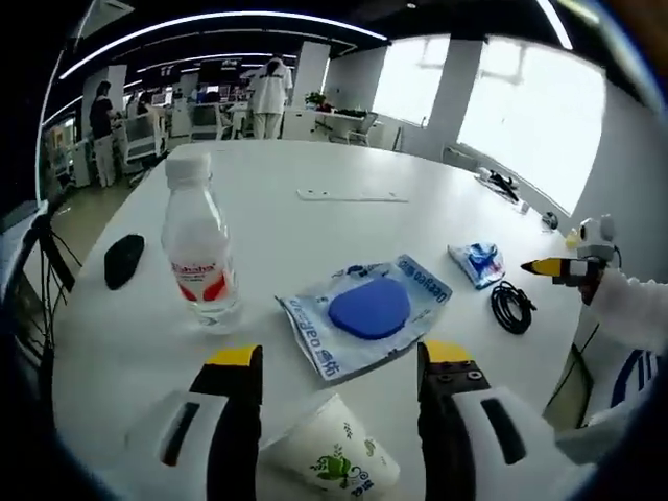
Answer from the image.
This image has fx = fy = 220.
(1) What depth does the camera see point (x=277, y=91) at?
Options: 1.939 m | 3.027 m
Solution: 1.939 m
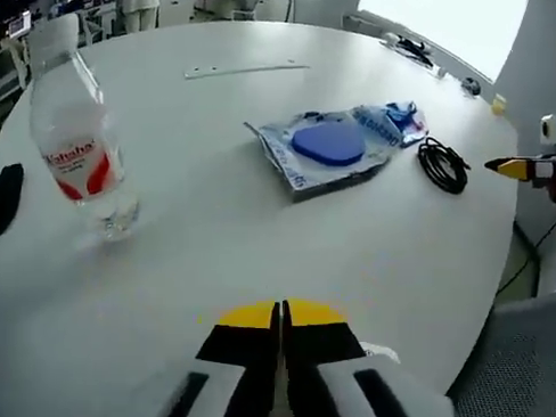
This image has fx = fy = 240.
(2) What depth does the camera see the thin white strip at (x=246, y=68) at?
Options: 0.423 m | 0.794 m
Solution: 0.423 m
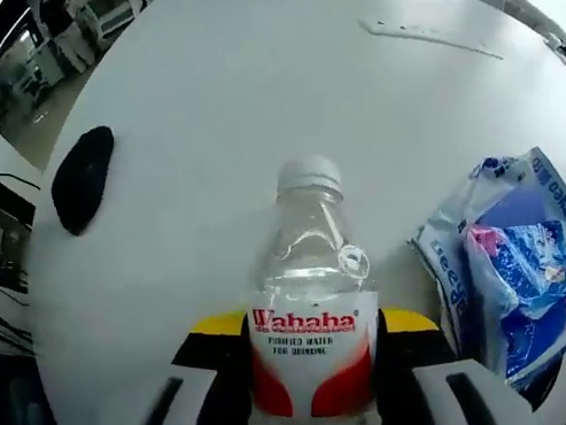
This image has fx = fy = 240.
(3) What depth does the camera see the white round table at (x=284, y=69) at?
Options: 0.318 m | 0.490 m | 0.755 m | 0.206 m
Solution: 0.206 m
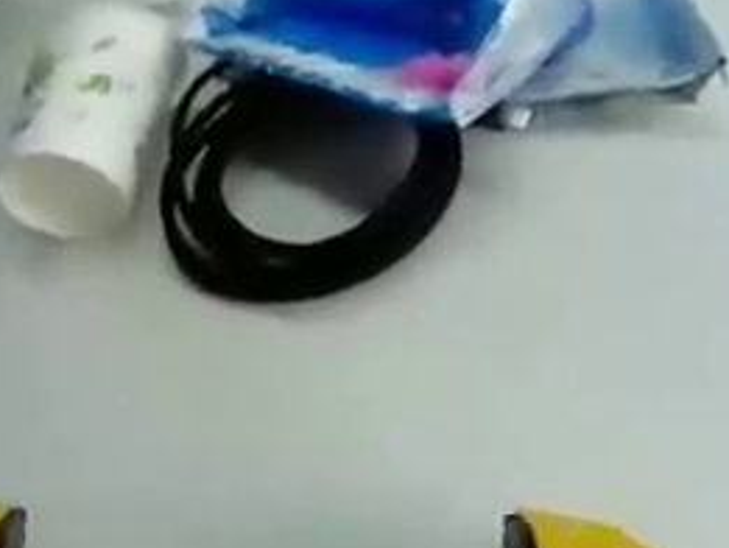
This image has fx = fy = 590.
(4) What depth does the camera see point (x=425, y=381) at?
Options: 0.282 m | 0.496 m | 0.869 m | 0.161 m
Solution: 0.161 m
